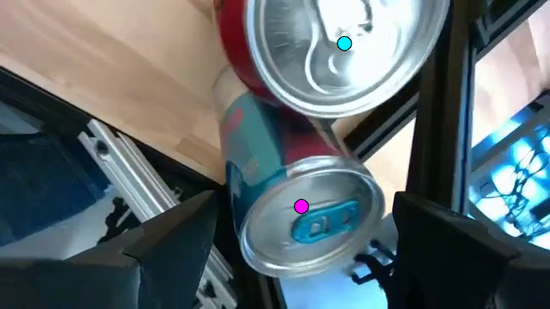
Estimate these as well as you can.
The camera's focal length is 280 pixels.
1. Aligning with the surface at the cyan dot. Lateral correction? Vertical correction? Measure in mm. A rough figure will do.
Right 6 mm, then up 58 mm.
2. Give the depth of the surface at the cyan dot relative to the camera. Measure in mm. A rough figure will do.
71 mm.
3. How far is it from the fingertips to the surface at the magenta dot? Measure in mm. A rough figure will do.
13 mm.
